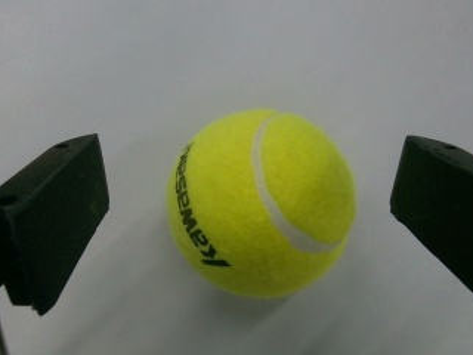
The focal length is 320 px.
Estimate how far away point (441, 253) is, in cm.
7.9
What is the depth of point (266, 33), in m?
0.168
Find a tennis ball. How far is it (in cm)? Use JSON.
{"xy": [262, 195], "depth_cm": 8.8}
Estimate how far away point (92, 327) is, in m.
0.135
